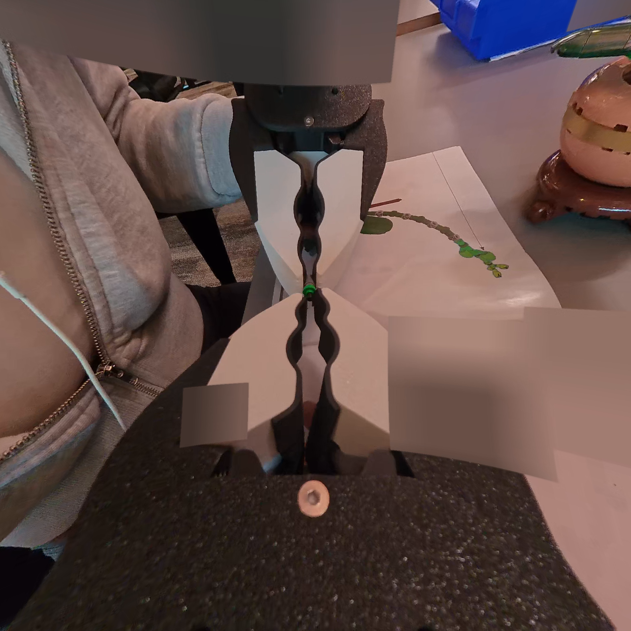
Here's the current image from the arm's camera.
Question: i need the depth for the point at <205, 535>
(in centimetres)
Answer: 4.5

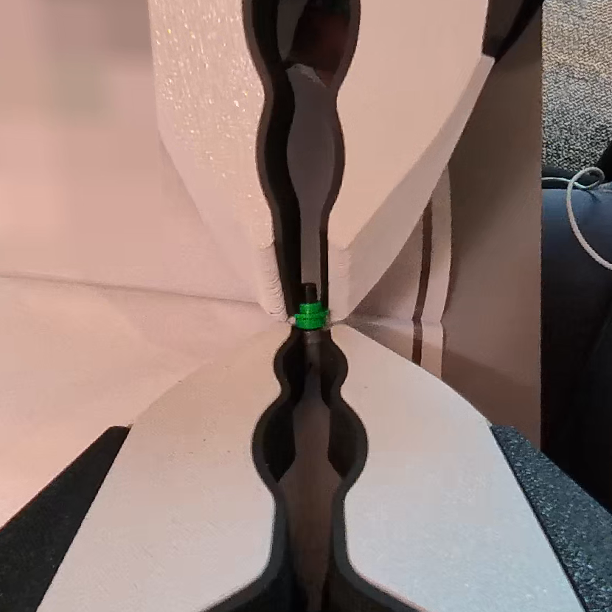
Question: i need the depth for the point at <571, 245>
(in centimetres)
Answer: 31.5

